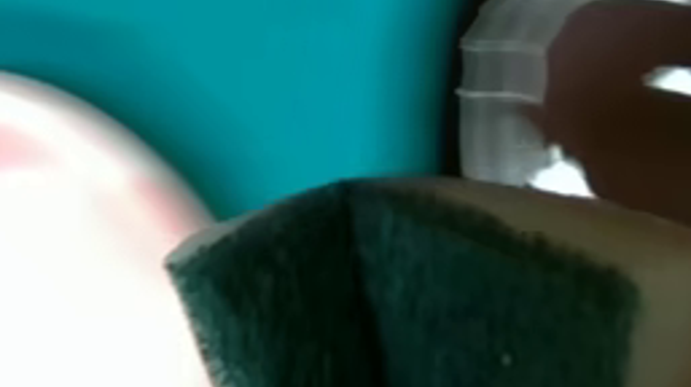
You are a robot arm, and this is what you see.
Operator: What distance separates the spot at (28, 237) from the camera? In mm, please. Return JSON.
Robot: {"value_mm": 263}
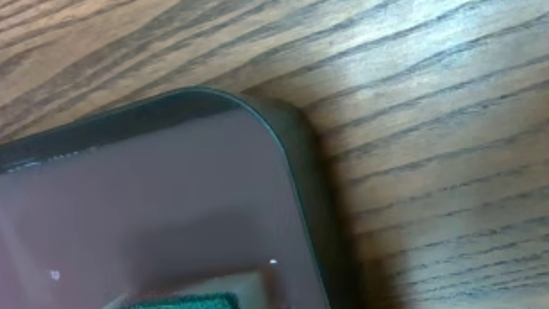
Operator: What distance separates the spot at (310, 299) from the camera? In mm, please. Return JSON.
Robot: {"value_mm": 199}
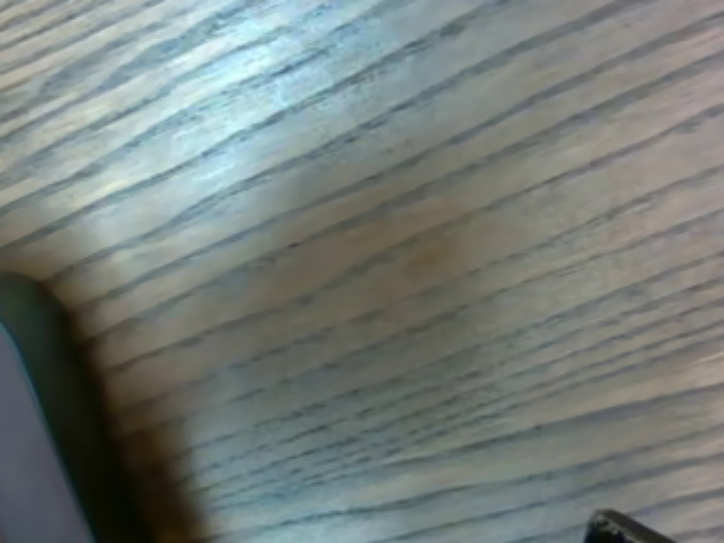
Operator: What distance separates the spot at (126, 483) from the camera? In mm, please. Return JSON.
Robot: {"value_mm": 176}
